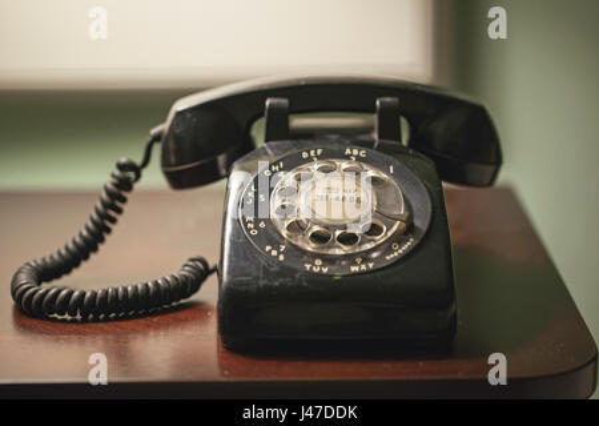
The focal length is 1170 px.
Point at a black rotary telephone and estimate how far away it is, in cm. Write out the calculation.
Location: (302, 209)
Edges: (15, 277), (498, 165)
Apparent size = sqrt((498 - 15)^2 + (277 - 165)^2) = 496 px
Real size: about 32.1 cm
Distance = focal length * real size / apparent size = 1170 * 32.1 / 496 = 75.7 cm
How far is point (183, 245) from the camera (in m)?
0.910
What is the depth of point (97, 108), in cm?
109.8
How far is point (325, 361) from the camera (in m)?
0.691
